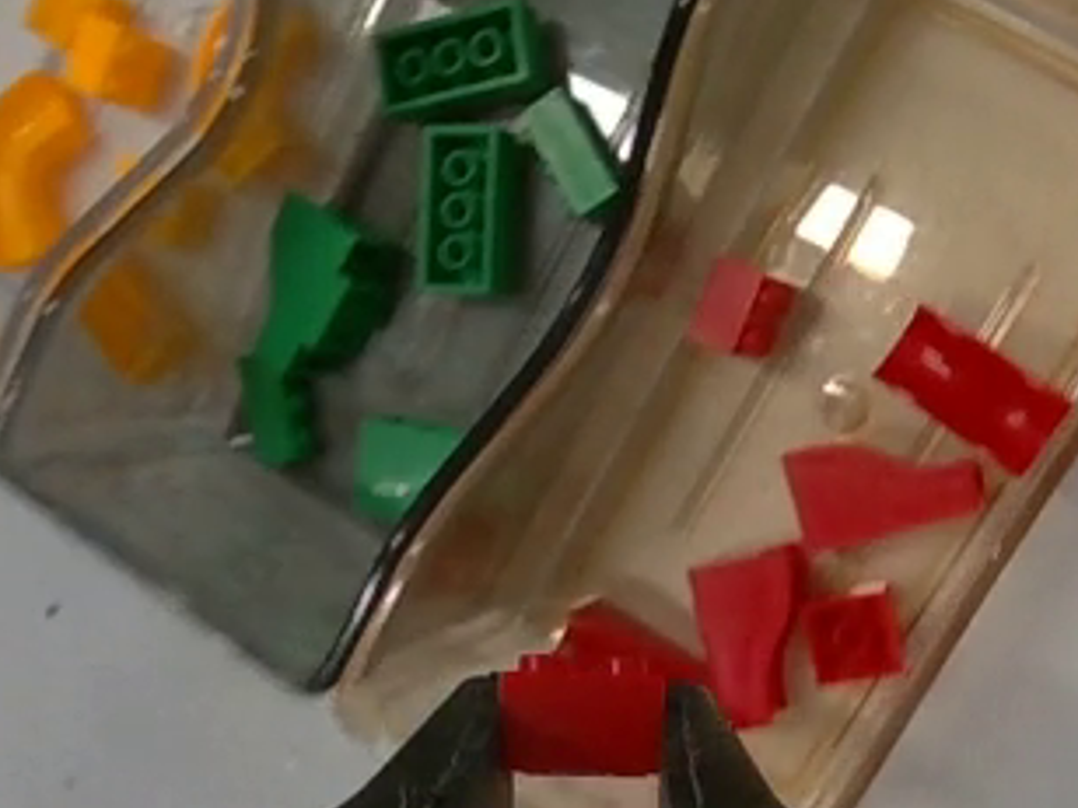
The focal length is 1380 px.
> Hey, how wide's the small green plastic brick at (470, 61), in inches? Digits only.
0.8
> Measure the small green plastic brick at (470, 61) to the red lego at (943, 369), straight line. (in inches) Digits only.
4.2
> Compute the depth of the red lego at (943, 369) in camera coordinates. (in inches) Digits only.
9.4
